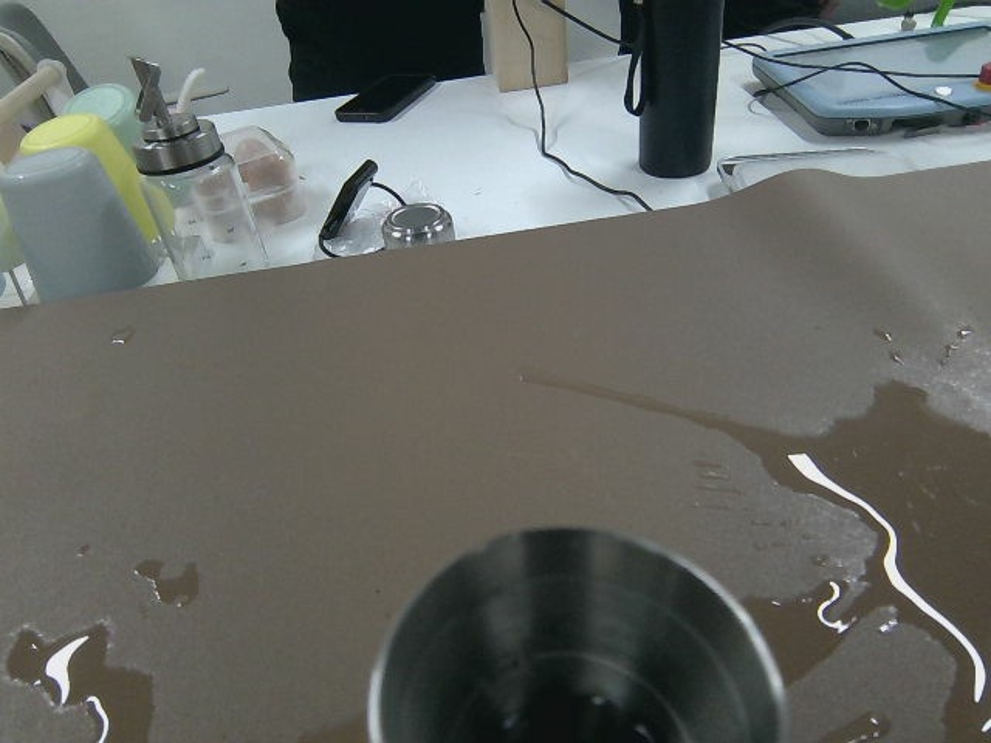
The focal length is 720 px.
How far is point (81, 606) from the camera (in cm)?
24.2
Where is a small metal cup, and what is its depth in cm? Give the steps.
Position in the image: (573, 641)
Edges: (392, 635), (762, 635)
Size in pixels = 762 - 392 = 370 px
Actual size ≈ 9.4 cm
Depth = focal length × actual size / size in pixels = 720 × 9.4 / 370 = 18.3 cm
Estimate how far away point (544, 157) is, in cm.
77.1
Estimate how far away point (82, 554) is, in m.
0.260
